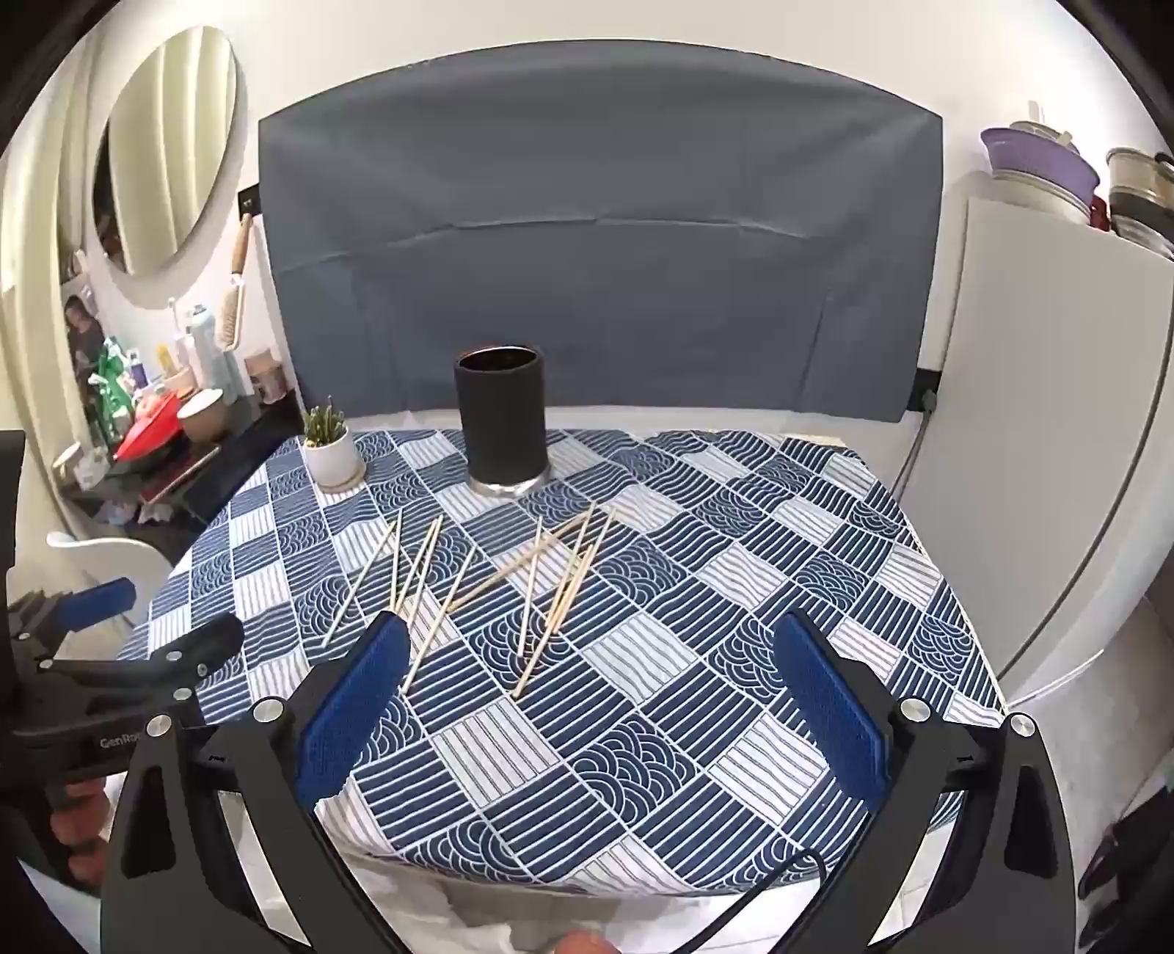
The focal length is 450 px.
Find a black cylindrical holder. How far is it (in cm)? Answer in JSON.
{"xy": [499, 382], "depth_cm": 48.4}
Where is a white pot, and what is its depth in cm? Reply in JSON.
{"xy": [332, 465], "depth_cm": 54.7}
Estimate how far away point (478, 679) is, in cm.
34.8
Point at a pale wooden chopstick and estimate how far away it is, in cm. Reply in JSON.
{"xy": [442, 614], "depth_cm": 40.3}
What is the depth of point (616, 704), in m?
0.329
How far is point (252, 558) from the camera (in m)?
0.458
